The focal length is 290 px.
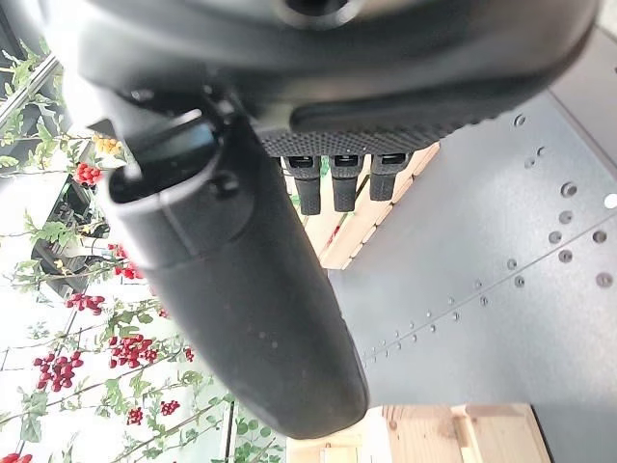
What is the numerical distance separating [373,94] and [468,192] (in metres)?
0.345

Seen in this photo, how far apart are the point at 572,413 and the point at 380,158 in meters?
0.247

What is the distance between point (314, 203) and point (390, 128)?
97 mm

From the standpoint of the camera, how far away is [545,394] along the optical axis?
236 millimetres

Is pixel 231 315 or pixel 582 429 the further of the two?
pixel 582 429

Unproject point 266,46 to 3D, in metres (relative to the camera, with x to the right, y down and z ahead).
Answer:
(-0.006, -0.026, 0.042)

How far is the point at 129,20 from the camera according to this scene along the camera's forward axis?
1.56 inches

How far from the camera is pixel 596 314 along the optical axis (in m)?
0.208

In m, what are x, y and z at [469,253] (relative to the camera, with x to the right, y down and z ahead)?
(0.183, 0.020, 0.335)

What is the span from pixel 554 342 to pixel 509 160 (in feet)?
0.559

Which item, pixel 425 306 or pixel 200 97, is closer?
pixel 200 97

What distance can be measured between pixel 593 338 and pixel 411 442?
148 mm

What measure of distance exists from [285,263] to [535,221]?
286 mm

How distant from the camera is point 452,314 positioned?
348 mm

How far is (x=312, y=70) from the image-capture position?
46 mm

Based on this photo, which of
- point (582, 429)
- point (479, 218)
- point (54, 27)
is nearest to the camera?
point (54, 27)

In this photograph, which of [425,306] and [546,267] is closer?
[546,267]

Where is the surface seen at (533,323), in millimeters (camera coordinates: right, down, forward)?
(193, 76, 253)

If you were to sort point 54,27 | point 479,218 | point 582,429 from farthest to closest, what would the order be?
1. point 479,218
2. point 582,429
3. point 54,27

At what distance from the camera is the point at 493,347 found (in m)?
0.290

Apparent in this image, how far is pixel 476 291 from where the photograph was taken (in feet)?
1.042

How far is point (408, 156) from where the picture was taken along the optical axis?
119mm

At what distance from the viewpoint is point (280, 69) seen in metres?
0.045
